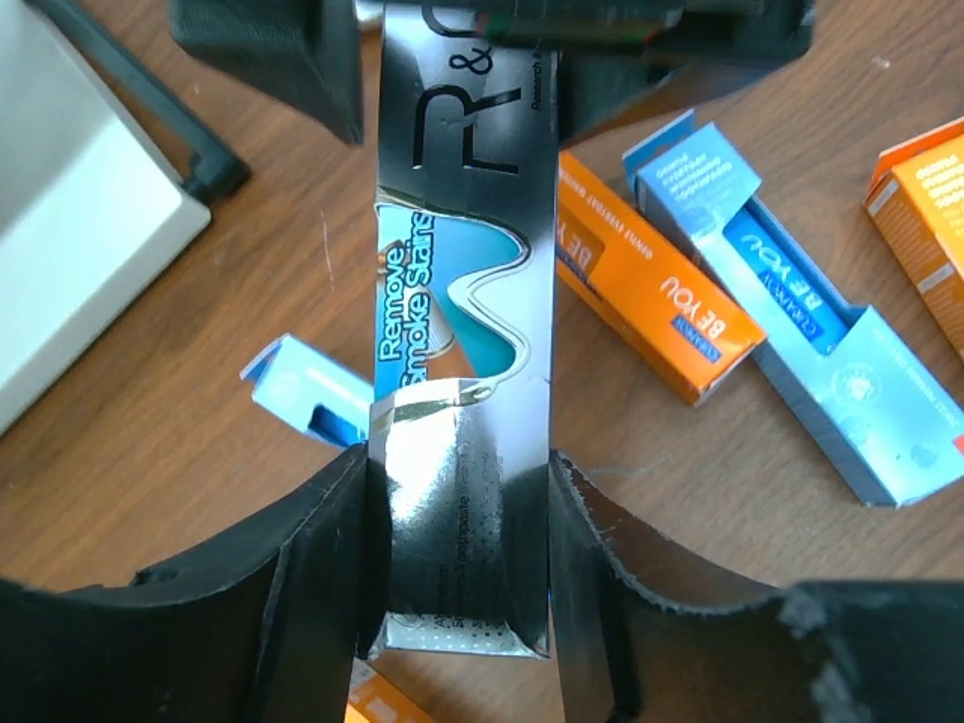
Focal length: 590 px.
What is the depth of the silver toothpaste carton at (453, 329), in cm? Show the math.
Physical span ≈ 4.0 cm
Edges: (376, 328), (549, 332)
Span in the image = √((549 − 376)² + (332 − 328)²) = 173 px
Depth = focal length × physical span / span in the image = 590 × 4.0 / 173 = 13.6 cm
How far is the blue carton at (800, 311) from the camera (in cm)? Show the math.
Physical span ≈ 17.1 cm
Edges: (663, 130), (936, 490)
Span in the image = √((936 − 663)² + (490 − 130)²) = 452 px
Depth = focal length × physical span / span in the image = 590 × 17.1 / 452 = 22.3 cm
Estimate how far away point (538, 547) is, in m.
0.129
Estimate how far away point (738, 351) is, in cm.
21.5
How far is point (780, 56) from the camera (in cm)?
10.3
